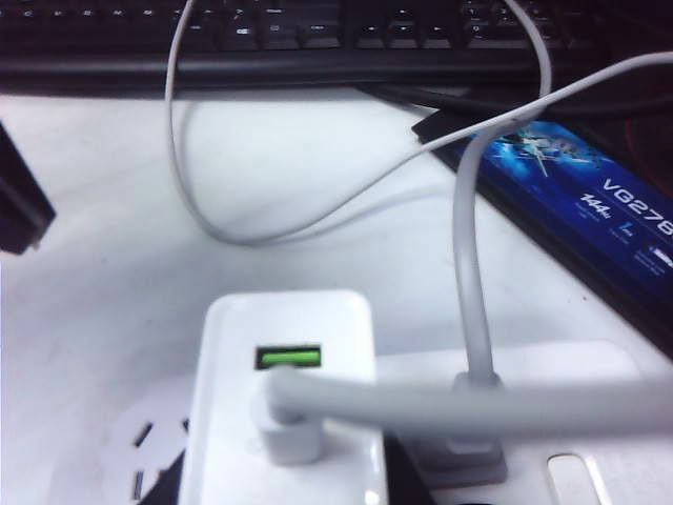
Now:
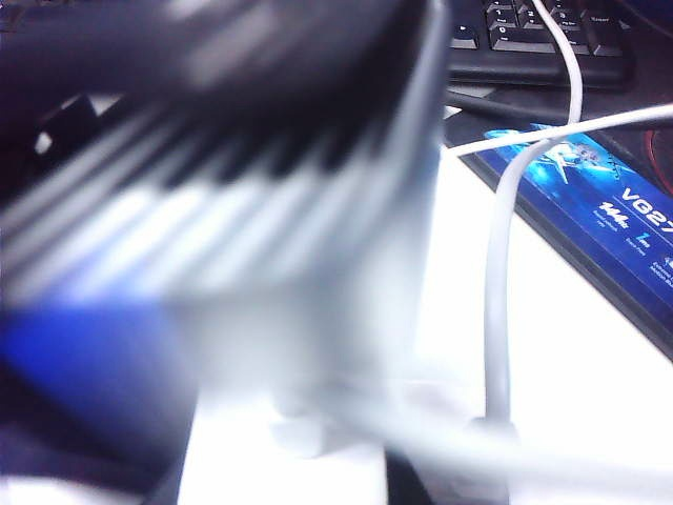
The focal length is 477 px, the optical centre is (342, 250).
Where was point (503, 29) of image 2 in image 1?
[476, 28]
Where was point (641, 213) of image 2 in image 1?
[623, 202]
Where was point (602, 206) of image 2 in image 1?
[583, 198]
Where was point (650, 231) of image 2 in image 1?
[632, 220]
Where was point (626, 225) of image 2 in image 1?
[608, 215]
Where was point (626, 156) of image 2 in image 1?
[605, 146]
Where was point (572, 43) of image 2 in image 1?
[545, 37]
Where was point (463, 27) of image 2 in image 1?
[437, 28]
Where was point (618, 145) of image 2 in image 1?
[597, 136]
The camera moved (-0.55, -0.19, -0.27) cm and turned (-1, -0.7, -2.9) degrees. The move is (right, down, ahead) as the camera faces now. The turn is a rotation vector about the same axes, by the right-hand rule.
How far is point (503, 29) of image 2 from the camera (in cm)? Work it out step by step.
Match in image 1: (476, 28)
Lens distortion: small
Corrected for the turn = (476, 28) rotated by (1, 0.7, 2.9) degrees = (495, 24)
Parallax in x = 495 - 503 = -8 px, too small to triangulate
Estimated depth: about 27.7 cm
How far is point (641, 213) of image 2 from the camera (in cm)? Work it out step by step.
Match in image 1: (623, 202)
Lens distortion: small
Corrected for the turn = (623, 202) rotated by (1, 0.7, 2.9) degrees = (634, 208)
Parallax in x = 634 - 641 = -7 px, too small to triangulate
Estimated depth: about 22.2 cm
